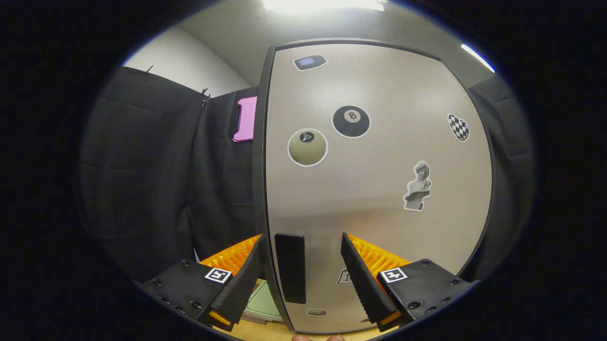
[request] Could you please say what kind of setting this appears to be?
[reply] An indoor space with black curtains
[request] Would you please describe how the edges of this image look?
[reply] The edges are dark and curved, with black corners typical of a fisheye lens.
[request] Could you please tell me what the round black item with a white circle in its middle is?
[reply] It is a sticker that looks like a billiard eight ball.
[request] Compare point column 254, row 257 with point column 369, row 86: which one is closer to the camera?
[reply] point column 254, row 257
